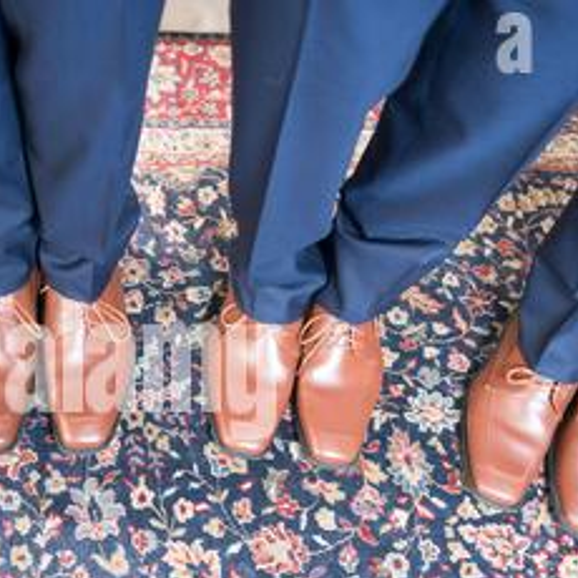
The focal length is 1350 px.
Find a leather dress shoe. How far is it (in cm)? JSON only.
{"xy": [508, 423], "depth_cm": 144.9}
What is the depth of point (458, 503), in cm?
146.6
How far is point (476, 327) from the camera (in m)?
1.574
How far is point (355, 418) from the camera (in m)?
1.456
